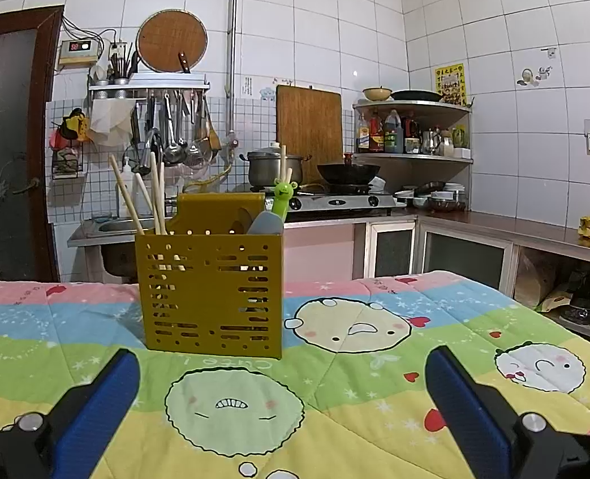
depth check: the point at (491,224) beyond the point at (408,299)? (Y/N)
Y
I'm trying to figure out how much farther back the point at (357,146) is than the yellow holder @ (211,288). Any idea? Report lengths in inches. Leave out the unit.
69.6
